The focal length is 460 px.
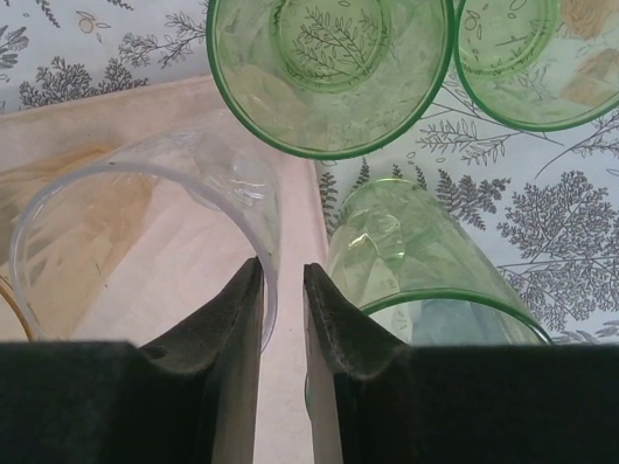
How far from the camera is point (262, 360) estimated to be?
1.070 ft

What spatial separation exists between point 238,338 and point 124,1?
0.218 m

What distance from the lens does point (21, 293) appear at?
0.144 metres

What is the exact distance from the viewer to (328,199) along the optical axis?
275 mm

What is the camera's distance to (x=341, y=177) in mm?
268

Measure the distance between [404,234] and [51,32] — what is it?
21.7 centimetres

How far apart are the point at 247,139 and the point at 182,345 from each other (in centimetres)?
19.2

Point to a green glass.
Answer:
(329,32)

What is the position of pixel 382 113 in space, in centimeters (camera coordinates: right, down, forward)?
(2.8, -4.6, 17.8)

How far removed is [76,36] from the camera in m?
0.239

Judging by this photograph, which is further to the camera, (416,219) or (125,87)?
(125,87)

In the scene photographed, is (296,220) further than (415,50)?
Yes

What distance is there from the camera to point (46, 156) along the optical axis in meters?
0.267

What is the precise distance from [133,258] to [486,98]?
22.8 centimetres

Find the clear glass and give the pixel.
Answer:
[147, 227]

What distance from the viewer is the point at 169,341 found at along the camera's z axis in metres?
0.082

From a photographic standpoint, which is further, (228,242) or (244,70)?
(228,242)

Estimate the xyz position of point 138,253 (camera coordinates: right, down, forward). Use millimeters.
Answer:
(-111, 14, 293)

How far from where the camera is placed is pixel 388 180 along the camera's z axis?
0.266 meters
